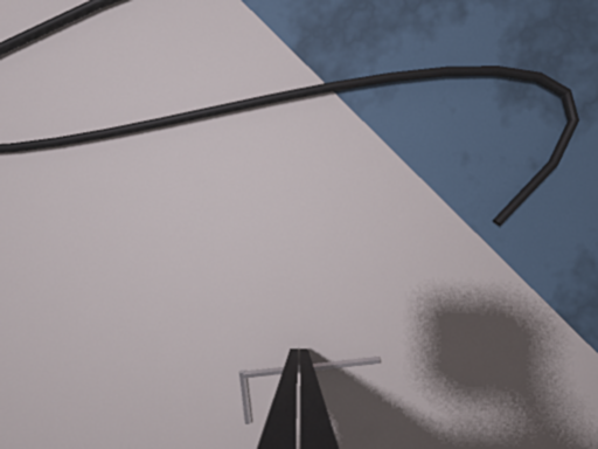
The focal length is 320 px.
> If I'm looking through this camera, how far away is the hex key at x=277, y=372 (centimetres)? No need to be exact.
roughly 13 centimetres
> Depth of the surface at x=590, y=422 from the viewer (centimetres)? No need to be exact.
roughly 13 centimetres
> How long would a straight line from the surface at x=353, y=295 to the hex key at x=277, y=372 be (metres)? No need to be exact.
roughly 0.04 metres
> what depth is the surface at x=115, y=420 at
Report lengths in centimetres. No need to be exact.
roughly 14 centimetres
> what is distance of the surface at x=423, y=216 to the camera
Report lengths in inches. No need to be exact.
roughly 5 inches
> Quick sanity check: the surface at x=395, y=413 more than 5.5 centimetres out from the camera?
yes
